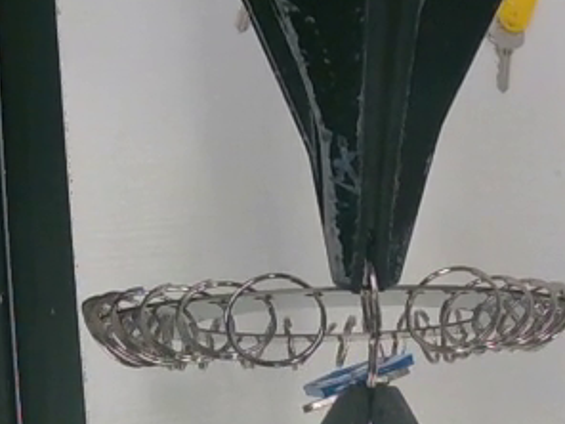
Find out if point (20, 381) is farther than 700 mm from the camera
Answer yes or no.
No.
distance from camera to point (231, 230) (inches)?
17.7 in.
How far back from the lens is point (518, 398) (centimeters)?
43.3 cm.
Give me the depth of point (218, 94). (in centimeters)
47.6 cm.
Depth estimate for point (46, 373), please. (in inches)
16.5 in.
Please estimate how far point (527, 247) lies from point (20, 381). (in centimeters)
31.1 cm.
